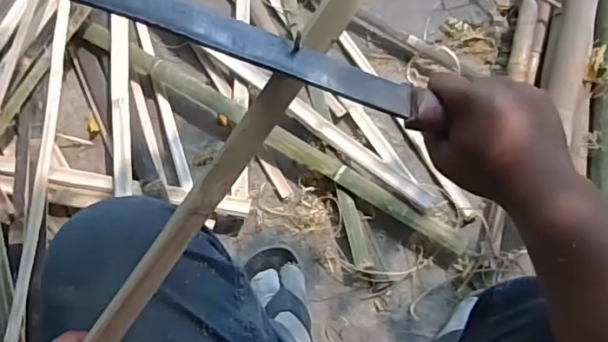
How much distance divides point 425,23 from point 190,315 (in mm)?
773

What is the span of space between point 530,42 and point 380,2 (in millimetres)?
285

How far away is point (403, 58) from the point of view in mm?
977

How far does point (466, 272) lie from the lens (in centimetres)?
82.5

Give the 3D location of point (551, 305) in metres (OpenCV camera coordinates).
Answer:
(0.170, 0.092, 0.357)

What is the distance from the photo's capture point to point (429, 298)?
2.691ft

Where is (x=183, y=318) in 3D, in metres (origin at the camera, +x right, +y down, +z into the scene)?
(-0.098, 0.120, 0.427)

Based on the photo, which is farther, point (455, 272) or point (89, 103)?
point (89, 103)

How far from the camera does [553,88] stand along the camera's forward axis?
872 mm

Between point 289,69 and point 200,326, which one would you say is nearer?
point 289,69

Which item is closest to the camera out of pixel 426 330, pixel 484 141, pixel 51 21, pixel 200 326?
pixel 484 141

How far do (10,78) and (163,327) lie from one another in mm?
675

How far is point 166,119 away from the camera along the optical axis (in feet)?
3.02

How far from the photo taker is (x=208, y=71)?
3.140 feet

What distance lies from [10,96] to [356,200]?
0.61 m

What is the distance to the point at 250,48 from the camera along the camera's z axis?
15.14 inches

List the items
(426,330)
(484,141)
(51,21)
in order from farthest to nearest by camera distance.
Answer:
(51,21) → (426,330) → (484,141)

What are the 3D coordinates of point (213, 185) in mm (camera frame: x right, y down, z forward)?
(-68, 11, 388)

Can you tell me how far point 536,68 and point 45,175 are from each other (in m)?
0.86

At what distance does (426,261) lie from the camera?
2.746 ft

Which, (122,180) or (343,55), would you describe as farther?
(343,55)

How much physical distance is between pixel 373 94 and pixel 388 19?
2.146ft

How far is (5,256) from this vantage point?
80.2 cm
